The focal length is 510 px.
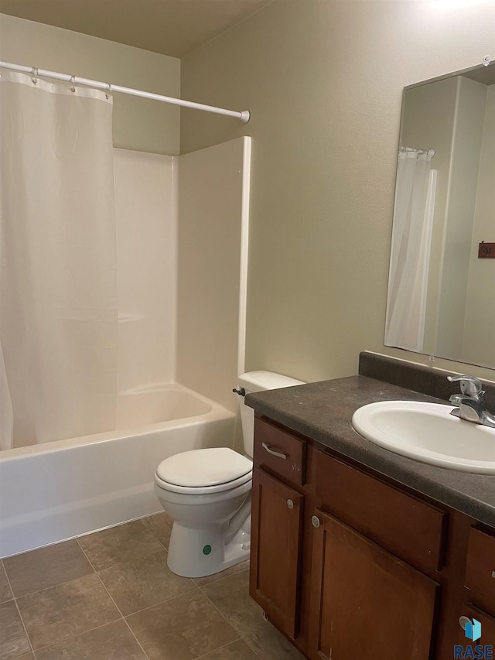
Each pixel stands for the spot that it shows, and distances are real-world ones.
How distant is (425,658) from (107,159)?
2.25 m

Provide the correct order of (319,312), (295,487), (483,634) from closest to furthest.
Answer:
(483,634) → (295,487) → (319,312)

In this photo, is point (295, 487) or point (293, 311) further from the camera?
point (293, 311)

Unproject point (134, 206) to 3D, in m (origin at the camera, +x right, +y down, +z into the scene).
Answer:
(-0.69, -0.75, 3.09)

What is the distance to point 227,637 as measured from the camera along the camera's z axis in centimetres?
177

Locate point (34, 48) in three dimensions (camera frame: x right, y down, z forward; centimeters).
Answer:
(-112, -148, 267)

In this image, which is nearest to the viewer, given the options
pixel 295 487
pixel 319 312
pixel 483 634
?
pixel 483 634

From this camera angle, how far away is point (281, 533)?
1.57 metres

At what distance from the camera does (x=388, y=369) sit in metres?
1.83

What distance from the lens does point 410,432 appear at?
151 cm

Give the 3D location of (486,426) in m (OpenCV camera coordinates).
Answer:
(0.64, 0.26, 1.37)

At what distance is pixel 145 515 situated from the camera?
99.3 inches

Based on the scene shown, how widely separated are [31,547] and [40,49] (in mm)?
2477

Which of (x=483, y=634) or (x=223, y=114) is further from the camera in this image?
(x=223, y=114)

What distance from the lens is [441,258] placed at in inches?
66.5

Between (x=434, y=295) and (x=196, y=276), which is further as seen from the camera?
(x=196, y=276)

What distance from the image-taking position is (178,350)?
335 centimetres

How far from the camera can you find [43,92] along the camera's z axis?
2230 mm

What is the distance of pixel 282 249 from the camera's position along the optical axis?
2365 mm

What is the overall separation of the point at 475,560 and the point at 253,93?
224cm

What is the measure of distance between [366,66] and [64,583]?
229 centimetres

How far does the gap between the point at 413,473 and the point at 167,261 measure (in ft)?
8.03

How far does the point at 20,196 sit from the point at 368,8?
160cm
